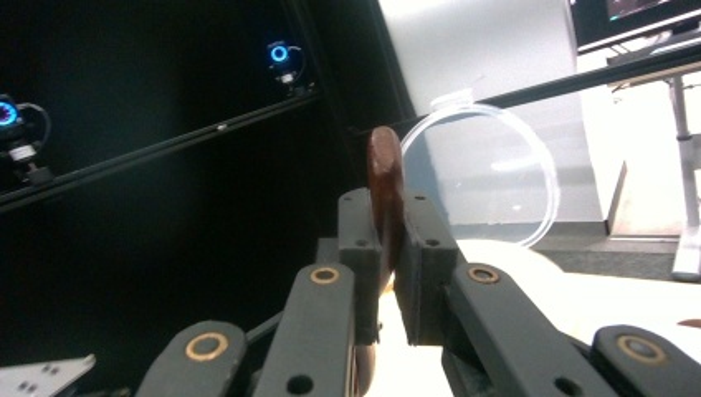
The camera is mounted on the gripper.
In this image, is the spot at (147, 124) over 5 feet away from the camera?
[A] No
[B] Yes
[A]
Compare the depth of the spot at (361, 25) and the spoon at (384, 187). Which is farther?
[A] the spoon at (384, 187)
[B] the spot at (361, 25)
[B]
For the log: distance between the spoon at (384, 187) and the spot at (624, 17)?
[A] 5 feet
[B] 8 feet
[A]
